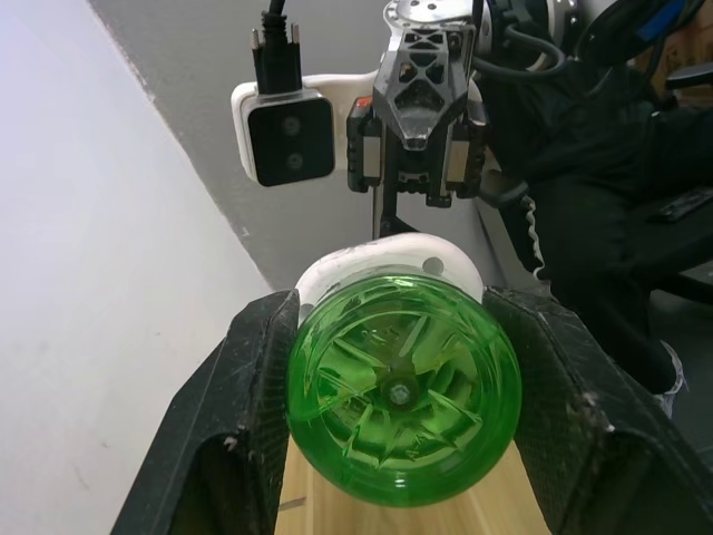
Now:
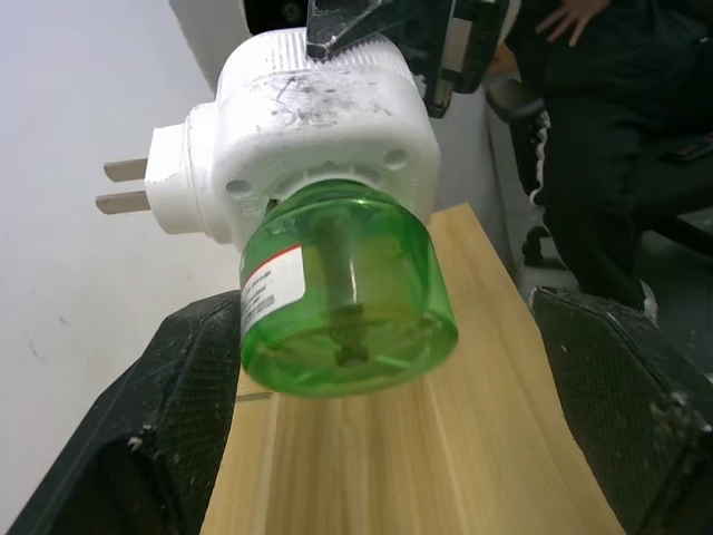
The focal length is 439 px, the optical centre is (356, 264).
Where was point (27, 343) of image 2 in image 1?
[74, 471]
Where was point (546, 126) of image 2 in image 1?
[532, 209]
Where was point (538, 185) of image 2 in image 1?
[540, 264]
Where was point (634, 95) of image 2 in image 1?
[609, 168]
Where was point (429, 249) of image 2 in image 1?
moved
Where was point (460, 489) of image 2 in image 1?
out of view
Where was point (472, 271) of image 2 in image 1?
hidden
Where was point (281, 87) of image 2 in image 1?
moved
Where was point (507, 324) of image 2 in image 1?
hidden
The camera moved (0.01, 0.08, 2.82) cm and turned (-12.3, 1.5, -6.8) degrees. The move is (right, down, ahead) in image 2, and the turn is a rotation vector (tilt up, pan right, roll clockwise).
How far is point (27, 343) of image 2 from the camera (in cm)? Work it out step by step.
Same point in image 1: (74, 471)
Lens distortion: too large to triangulate
Estimated depth ≈ 25.0 cm
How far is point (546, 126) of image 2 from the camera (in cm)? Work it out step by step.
Same point in image 1: (532, 209)
Lens distortion: small
Corrected for the turn = (532, 209) rotated by (12.3, -1.5, 6.8) degrees = (538, 132)
Disparity in x = 538 − 546 = -8 px, too small to triangulate
Estimated depth ≈ 87.2 cm
